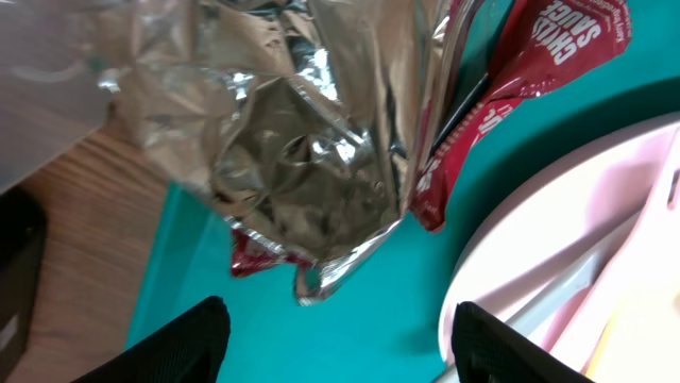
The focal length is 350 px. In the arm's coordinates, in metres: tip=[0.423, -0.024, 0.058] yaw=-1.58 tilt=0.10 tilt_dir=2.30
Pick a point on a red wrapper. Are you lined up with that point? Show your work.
Red wrapper: at (565, 35)
Going straight down, the gripper lands at: (342, 270)
Error right in the image ~ 0.057 m
Error up in the image ~ 0.069 m
Image right, in the arm's axes = (cos(yaw), sin(yaw)) = (cos(-1.58), sin(-1.58)) = (-0.009, -1.000)
Image up, in the arm's axes = (-sin(yaw), cos(yaw)) = (1.000, -0.009)
Move = error right * image right + error up * image up = 0.057 * (-0.009, -1.000) + 0.069 * (1.000, -0.009) = (0.068, -0.058) m
Target = tip + move = (0.423, -0.024) + (0.068, -0.058) = (0.491, -0.082) m
Length of the move = sqrt(0.068**2 + (-0.058)**2) = 0.089 m
Lined up (within 0.02 m)? 0.089 >= 0.02, so no
